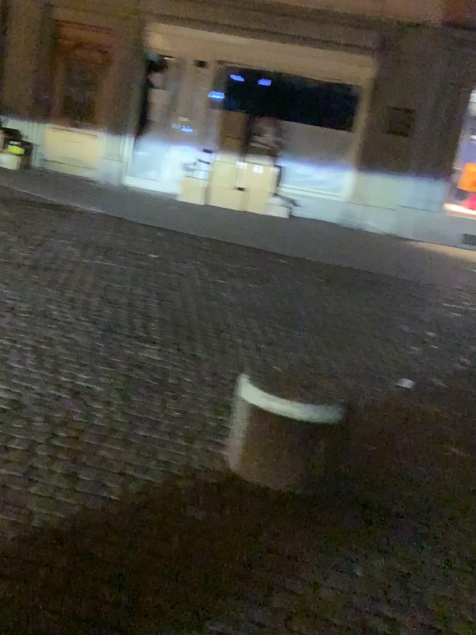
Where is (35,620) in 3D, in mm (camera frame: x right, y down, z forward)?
(-546, 818, 2159)

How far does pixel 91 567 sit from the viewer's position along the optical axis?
8.09 feet

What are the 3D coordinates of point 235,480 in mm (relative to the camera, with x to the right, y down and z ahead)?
(-10, 666, 3286)

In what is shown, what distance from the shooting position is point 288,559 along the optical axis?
274cm

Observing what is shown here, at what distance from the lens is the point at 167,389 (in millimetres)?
4237

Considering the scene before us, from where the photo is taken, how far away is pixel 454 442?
4.26m

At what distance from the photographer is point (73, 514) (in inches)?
109

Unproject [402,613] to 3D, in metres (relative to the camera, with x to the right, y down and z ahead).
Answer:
(0.51, 0.92, 2.54)

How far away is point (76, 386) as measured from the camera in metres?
4.04

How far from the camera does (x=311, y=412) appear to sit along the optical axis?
3198mm

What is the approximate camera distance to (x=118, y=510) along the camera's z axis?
2859mm

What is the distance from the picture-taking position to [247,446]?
3307 millimetres
